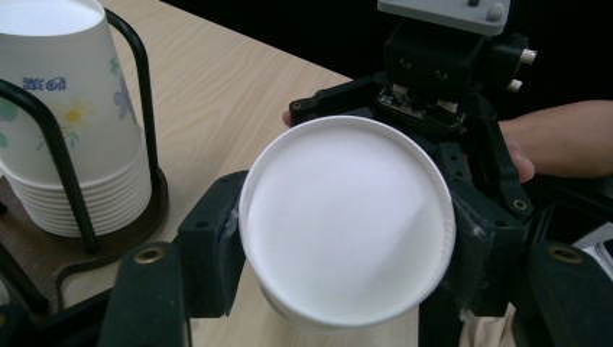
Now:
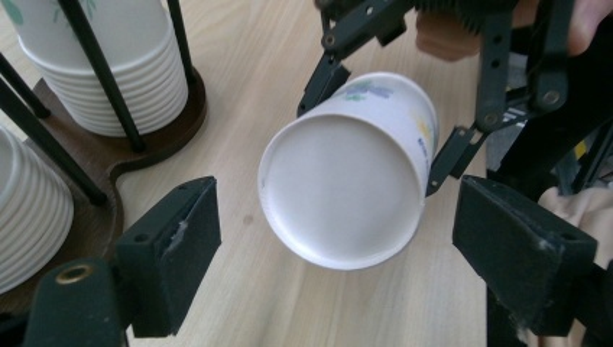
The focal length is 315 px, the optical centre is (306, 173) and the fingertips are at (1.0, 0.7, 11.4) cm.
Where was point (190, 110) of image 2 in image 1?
[150, 212]
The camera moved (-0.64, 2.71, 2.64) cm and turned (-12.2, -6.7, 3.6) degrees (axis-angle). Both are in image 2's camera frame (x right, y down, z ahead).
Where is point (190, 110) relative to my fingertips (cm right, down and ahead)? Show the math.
Match in image 1: (150, 212)
Lens distortion: small
Corrected for the turn = (150, 212) rotated by (12.2, 6.7, -3.6) degrees = (195, 152)
Parallax in y = 152 − 110 = 42 px
Pixels from centre = 152 − 173 = -21 px
Depth = (focal length × move down − pixels from centre × move ahead) ÷ parallax = (315 × 2.71 − (-21) × 2.64) ÷ 42 = (853.65 − (-55.44)) ÷ 42 = 909.09 ÷ 42 = 21.6 cm
Right of the camera ≈ -8.1 cm
Down from the camera ≈ -4.4 cm
From the fingertips = (right, down, depth) − fingertips = (-8.1, -4.4, 21.6) − (1.0, 0.7, 11.4) = (-9.1, -5.1, 10.2) cm
Between the fingers? no
